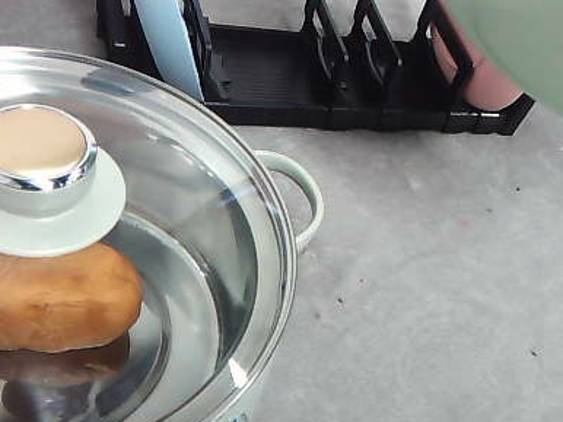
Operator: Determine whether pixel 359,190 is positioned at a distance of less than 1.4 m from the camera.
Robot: Yes
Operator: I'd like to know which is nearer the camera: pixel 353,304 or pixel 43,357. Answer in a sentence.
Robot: Of pixel 353,304 and pixel 43,357, the shallower in depth is pixel 43,357.
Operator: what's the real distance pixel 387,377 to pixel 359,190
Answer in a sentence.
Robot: Going straight from pixel 387,377 to pixel 359,190 covers 0.182 m.
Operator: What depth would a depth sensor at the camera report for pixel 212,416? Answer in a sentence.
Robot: Pixel 212,416 appears at a camera distance of 0.284 m.
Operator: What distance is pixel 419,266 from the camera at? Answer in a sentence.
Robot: Along the camera's viewing axis, pixel 419,266 is 0.542 m out.
